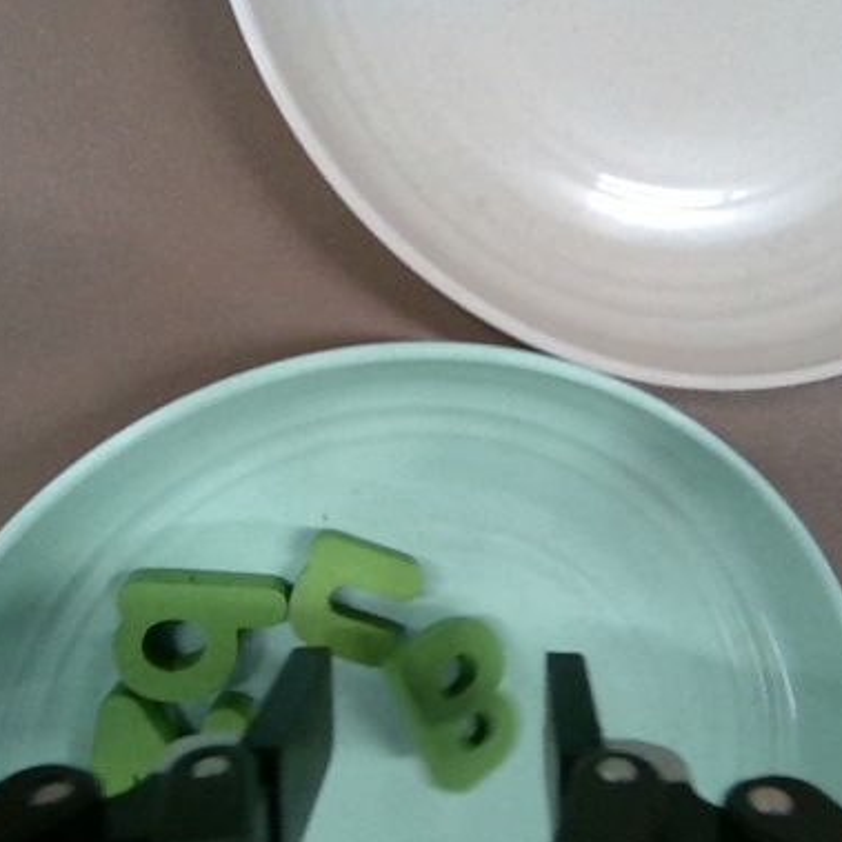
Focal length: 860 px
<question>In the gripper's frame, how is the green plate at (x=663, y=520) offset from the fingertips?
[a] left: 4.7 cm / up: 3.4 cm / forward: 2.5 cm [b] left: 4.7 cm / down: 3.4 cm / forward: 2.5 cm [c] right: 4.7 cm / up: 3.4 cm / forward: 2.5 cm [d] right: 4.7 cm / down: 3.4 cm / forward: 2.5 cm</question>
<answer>[c]</answer>
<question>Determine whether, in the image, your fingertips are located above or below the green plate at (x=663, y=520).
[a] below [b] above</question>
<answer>[a]</answer>
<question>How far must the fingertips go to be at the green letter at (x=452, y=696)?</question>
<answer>1.3 cm</answer>
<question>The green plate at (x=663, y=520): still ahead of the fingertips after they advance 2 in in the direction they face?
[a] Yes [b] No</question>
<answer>[b]</answer>
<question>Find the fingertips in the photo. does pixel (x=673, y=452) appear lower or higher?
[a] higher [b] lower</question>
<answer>[a]</answer>
